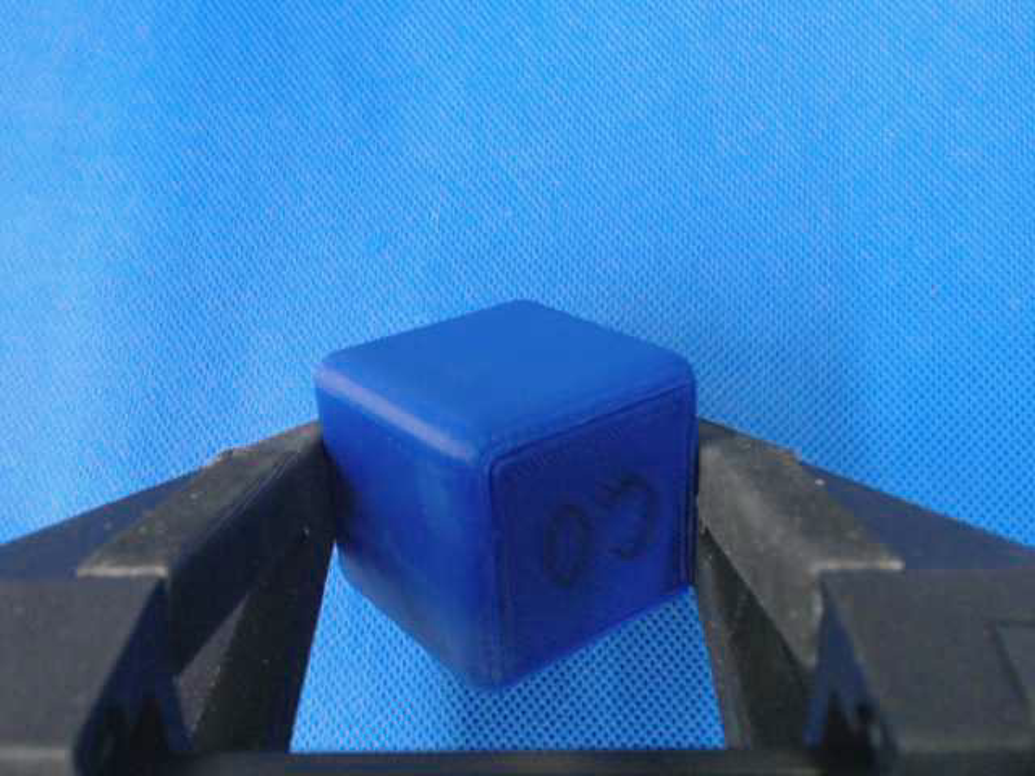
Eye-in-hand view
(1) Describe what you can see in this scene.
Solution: A dark blue cube with rounded edges is between two black gripper jaws, with one corner pointing toward the camera. One of its side faces has faint dark markings. Behind it is a bright blue surface with a fine woven or dotted texture.
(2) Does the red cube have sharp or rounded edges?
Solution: The cube is blue, not red, and its edges are rounded.
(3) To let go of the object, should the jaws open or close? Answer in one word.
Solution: Open
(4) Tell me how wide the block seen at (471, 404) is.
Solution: 4.7 centimeters
